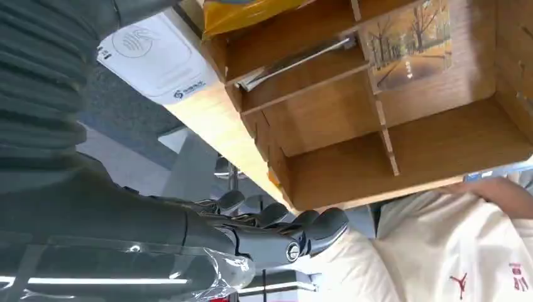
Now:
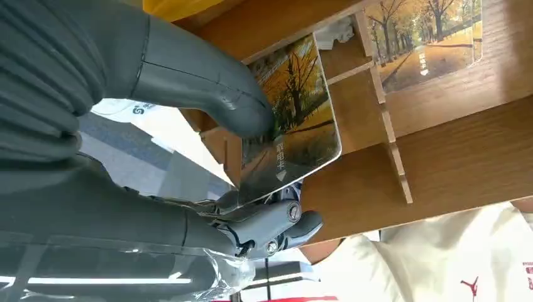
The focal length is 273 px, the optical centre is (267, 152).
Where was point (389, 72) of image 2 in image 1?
[383, 74]
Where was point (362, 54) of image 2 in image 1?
[362, 58]
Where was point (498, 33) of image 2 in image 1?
[463, 48]
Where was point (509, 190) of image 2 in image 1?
[470, 166]
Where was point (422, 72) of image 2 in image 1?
[408, 75]
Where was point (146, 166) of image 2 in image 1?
[151, 165]
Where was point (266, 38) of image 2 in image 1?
[294, 44]
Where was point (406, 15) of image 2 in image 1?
[396, 33]
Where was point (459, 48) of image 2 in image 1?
[435, 58]
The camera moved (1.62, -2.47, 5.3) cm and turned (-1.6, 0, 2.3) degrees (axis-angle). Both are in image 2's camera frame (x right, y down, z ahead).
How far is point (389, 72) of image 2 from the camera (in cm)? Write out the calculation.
In image 1: (383, 74)
Lens distortion: small
Without the rotation = (383, 74) rotated by (1.6, 0, -2.3) degrees = (381, 61)
Shift in y = 61 − 72 = -11 px
Pixels from centre = 61 − 152 = -91 px
Depth = (focal length × move down − pixels from centre × move ahead) / shift = (273 × (-2.47) − (-91) × 5.3) / (-11) = (-674.31 − (-482.3)) / (-11) = -192.01 / (-11) = 17.5 cm
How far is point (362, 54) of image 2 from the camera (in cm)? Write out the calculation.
In image 1: (362, 58)
Lens distortion: small
Without the rotation = (362, 58) rotated by (1.6, 0, -2.3) degrees = (359, 46)
Shift in y = 46 − 54 = -8 px, too small to triangulate
Depth by eye ≈ 13.1 cm
